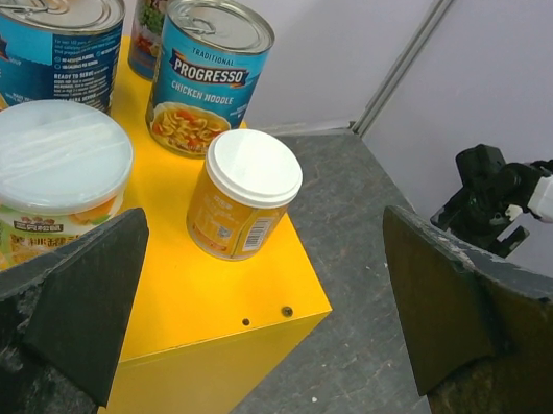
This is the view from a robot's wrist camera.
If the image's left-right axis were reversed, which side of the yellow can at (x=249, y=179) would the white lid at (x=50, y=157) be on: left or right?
Right
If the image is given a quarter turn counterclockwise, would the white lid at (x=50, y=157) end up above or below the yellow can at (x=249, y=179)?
Below
